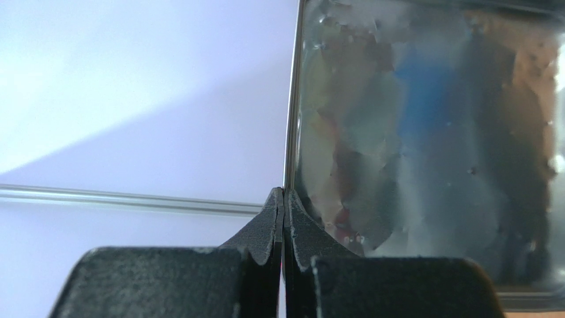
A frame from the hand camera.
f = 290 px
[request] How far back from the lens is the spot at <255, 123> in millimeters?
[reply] Roughly 705 mm from the viewpoint.
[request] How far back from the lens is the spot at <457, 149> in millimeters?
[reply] Roughly 178 mm from the viewpoint.
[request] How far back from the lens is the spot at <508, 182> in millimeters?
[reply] Roughly 179 mm from the viewpoint.
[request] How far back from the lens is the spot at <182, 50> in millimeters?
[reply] Roughly 655 mm from the viewpoint.
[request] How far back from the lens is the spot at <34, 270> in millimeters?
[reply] Roughly 674 mm from the viewpoint.
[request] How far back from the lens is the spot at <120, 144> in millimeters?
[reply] Roughly 674 mm from the viewpoint.
